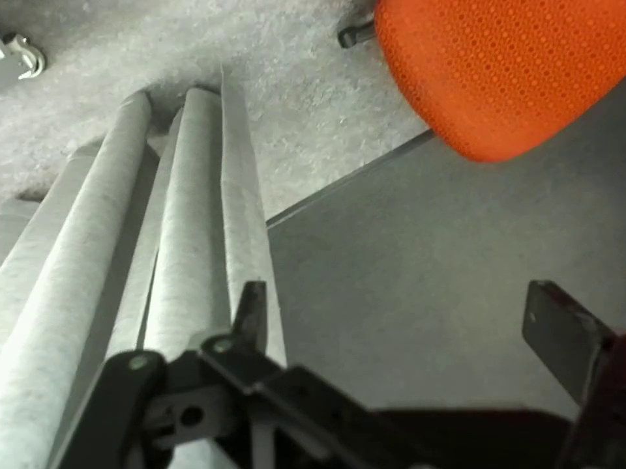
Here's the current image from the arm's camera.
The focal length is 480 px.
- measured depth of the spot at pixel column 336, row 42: 137.1 cm
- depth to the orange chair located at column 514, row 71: 95.0 cm
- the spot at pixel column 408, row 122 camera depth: 151.9 cm
